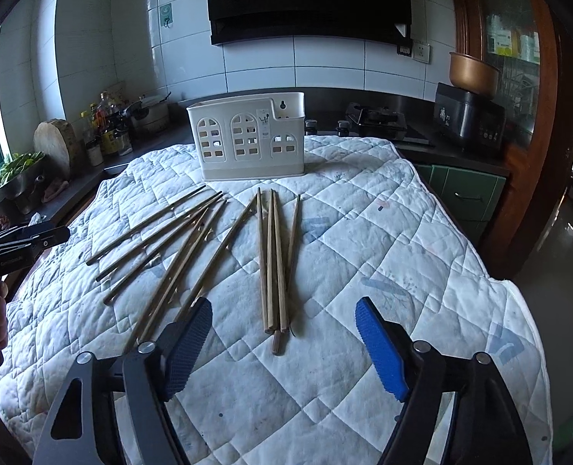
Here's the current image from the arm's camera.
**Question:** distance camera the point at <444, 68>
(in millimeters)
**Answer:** 783

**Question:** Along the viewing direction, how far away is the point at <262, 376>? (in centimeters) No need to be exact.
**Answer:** 16

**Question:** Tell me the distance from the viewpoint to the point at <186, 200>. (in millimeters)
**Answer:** 362

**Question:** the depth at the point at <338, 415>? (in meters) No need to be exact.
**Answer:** 0.13

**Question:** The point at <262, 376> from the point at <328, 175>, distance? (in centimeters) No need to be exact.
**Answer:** 34

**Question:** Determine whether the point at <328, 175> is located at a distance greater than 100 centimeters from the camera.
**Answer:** Nope.

